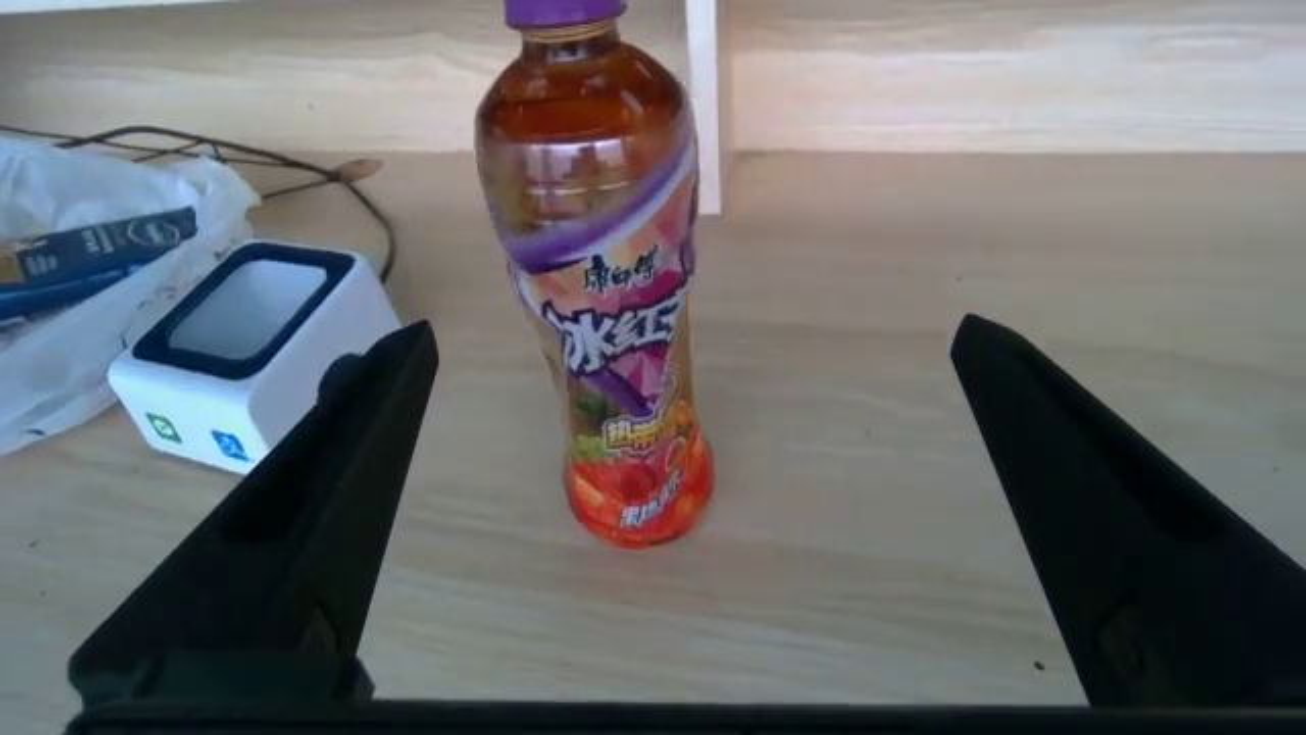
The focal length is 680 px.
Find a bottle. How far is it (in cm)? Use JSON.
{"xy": [586, 145], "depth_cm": 16.3}
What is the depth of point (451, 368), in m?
0.39
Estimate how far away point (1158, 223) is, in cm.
41.3
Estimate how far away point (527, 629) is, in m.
0.27
